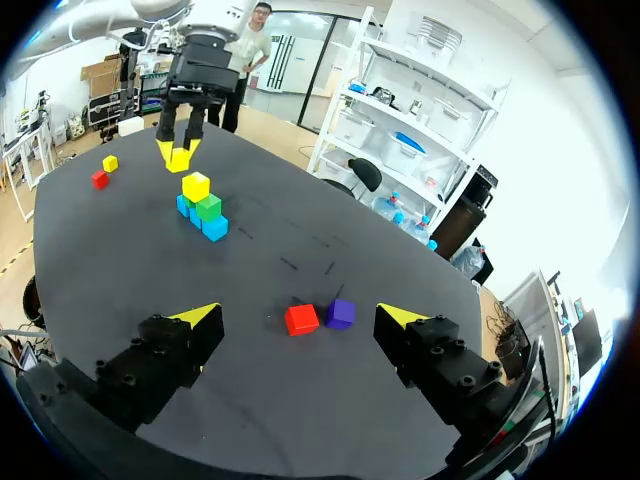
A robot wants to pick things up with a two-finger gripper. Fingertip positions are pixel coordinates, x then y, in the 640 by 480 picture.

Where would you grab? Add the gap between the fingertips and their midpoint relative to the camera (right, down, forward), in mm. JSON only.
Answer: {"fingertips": [[334, 339], [338, 298]], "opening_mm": 66, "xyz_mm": [43, 118, 275]}

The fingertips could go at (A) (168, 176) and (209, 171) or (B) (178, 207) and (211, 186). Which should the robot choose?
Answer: B

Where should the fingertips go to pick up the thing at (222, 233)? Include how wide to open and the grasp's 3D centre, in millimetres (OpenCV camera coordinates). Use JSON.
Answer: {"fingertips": [[181, 187], [223, 209]], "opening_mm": 89, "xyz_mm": [-157, -52, 287]}

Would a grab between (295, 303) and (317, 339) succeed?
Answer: Yes

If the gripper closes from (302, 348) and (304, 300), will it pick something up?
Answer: Yes

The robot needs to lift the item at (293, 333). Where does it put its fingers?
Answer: [[289, 301], [302, 347]]

